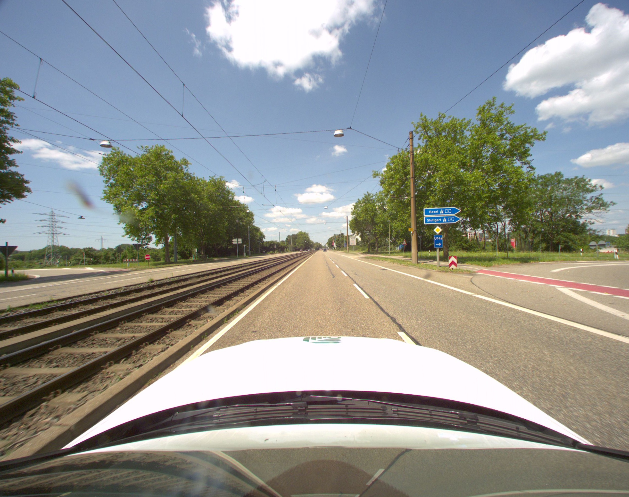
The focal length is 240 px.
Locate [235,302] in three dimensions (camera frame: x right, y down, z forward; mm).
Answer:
(-2536, 1667, 7159)

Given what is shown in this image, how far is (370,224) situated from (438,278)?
1680 inches

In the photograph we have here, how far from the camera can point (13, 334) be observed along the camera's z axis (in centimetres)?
465

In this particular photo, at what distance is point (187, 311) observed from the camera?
650 centimetres

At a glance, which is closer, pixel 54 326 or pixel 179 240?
pixel 54 326

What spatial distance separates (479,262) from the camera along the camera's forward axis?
18.5 m

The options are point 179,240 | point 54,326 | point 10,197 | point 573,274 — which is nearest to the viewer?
point 54,326

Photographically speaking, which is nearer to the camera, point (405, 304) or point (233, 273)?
point (405, 304)

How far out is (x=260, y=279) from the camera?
12.0 metres

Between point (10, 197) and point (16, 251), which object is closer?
point (10, 197)

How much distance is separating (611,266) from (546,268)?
6566mm

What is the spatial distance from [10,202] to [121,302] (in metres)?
24.6

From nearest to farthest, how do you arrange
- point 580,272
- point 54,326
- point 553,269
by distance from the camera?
point 54,326 < point 580,272 < point 553,269

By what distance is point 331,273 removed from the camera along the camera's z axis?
14.6 m

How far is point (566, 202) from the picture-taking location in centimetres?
4269

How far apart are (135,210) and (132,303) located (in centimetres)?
3071

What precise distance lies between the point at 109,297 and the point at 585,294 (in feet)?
52.0

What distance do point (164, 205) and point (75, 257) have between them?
3806cm

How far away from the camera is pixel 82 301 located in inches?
318

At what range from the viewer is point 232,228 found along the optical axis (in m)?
65.6

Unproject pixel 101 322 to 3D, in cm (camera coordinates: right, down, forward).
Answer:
(-512, 175, 554)

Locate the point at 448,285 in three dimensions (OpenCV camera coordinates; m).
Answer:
(5.09, 1.49, 9.22)

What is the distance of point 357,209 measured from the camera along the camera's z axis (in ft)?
174
